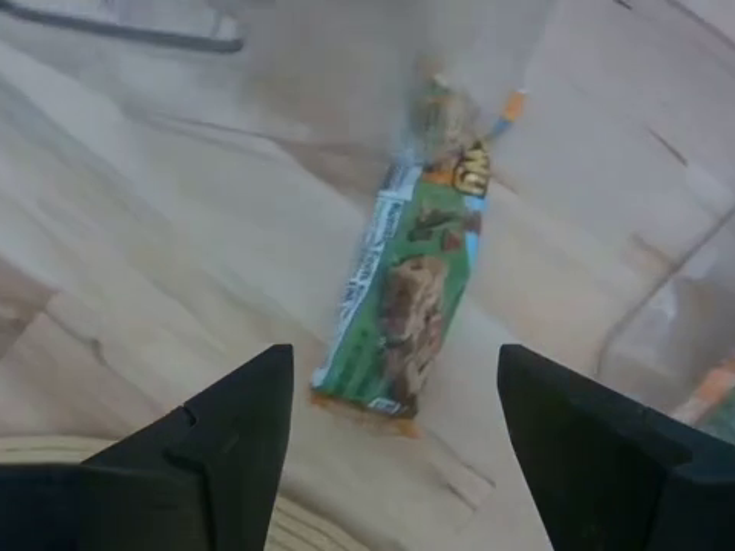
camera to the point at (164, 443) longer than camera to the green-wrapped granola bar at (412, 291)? No.
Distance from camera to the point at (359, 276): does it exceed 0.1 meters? Yes.
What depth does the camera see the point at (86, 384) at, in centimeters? Roughly 17.2 centimeters.
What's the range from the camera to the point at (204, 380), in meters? Roughly 0.172 meters.
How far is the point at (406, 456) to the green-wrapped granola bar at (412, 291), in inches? Roughly 2.3 inches.
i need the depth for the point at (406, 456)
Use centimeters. Roughly 17.0 centimeters.
